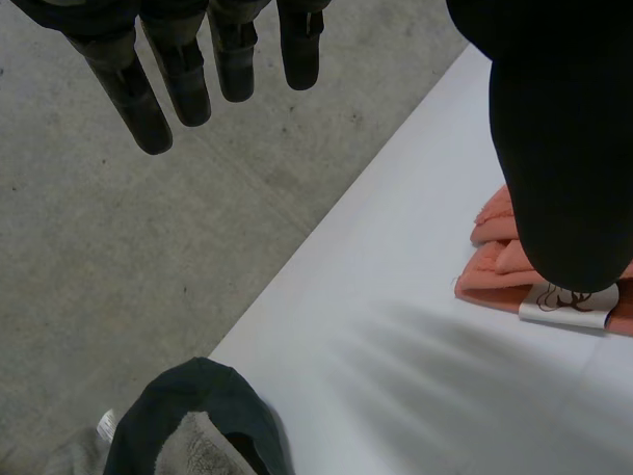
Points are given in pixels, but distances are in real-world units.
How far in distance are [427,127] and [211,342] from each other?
48.8 cm

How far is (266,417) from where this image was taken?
0.304m

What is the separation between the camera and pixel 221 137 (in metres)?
0.662

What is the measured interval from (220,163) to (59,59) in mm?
265

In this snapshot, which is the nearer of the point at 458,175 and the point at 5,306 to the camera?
the point at 458,175

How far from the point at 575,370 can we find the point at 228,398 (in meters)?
0.222

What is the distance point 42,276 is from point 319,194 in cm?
44.7

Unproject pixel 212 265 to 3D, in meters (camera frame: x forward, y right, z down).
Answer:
(0.664, -0.170, 0.046)

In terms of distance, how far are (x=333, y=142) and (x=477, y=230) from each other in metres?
0.471

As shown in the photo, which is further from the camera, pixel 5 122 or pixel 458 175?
pixel 5 122

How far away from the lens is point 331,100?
72.5 centimetres

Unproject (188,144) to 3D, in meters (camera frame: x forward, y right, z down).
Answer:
(0.644, -0.202, -0.146)

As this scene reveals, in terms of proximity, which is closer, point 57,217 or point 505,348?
point 505,348

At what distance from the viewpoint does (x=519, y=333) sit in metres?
0.233

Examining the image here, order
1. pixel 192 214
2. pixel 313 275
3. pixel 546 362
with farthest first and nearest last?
pixel 192 214 > pixel 313 275 > pixel 546 362

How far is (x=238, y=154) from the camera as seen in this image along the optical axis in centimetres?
67.2

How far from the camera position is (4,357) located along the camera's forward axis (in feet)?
1.863

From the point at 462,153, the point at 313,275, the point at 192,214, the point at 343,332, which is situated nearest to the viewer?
the point at 343,332

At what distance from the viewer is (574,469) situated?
16.6cm

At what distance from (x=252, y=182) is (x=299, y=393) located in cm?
40.7

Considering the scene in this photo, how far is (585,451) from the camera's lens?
0.547ft

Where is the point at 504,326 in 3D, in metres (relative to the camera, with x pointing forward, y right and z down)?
(0.244, 0.113, 0.054)

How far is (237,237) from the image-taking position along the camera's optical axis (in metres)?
0.676
